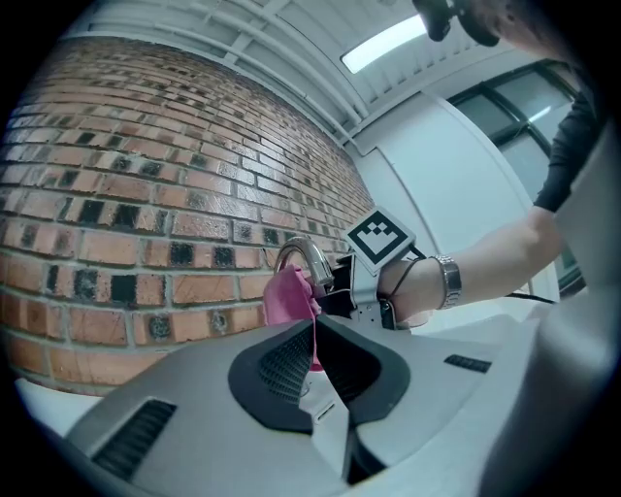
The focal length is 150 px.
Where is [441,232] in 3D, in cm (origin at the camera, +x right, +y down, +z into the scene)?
(114.9, -12.6, 103.9)

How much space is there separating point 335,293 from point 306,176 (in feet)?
1.949

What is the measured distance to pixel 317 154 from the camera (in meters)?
0.857

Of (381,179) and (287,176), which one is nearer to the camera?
(287,176)

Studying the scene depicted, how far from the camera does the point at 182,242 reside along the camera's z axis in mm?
216

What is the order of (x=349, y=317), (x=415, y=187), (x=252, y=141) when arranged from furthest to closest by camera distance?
(x=415, y=187), (x=252, y=141), (x=349, y=317)

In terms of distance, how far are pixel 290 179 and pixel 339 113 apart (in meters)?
1.848

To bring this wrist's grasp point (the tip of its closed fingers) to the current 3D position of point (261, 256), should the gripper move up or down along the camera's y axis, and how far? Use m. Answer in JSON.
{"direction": "up", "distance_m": 0.030}

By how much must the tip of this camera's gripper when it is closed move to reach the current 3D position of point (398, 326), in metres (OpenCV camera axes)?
(0.101, 0.048, 0.046)

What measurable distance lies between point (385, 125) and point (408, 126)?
302 millimetres

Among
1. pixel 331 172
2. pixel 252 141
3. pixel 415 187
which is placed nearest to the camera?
pixel 252 141

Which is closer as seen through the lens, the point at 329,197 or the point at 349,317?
the point at 349,317

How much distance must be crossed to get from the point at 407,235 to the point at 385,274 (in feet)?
0.168

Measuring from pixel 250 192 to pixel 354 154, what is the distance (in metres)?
1.857

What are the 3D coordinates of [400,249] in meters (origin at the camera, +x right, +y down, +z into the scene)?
(0.096, 0.004, 0.145)

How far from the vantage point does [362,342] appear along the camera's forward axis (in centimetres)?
6.7

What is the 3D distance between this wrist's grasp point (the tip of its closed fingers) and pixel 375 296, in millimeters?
75

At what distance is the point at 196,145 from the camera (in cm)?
28.4

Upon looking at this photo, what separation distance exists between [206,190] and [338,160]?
1183 millimetres

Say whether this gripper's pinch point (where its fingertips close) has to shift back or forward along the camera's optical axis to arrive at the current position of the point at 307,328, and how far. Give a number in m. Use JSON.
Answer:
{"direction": "back", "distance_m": 0.019}

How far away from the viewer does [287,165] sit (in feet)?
1.821

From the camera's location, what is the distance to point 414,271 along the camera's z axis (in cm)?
15.0

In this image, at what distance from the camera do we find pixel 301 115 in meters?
1.031

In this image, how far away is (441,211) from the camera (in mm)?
1040

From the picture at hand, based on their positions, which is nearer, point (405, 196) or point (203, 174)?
point (203, 174)

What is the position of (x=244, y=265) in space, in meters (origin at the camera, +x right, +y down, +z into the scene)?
(-0.144, 0.040, 0.293)

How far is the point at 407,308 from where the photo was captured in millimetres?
152
